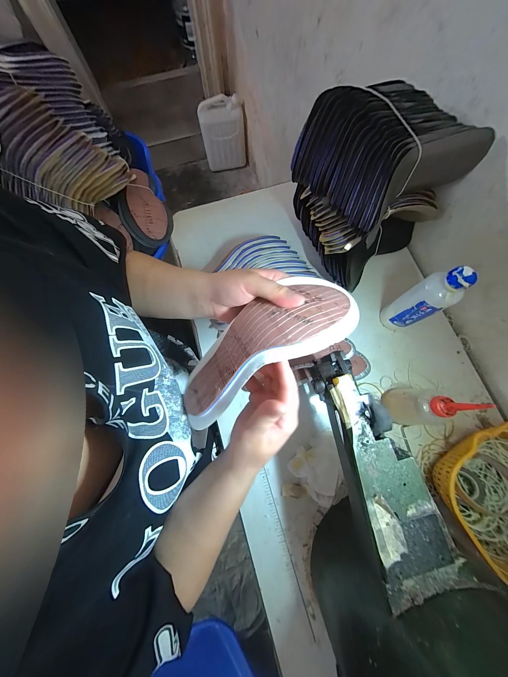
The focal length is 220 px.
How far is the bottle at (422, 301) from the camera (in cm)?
38.5
